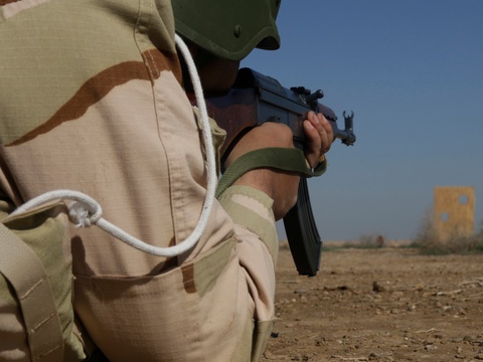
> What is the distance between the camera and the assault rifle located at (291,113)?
1.33 m
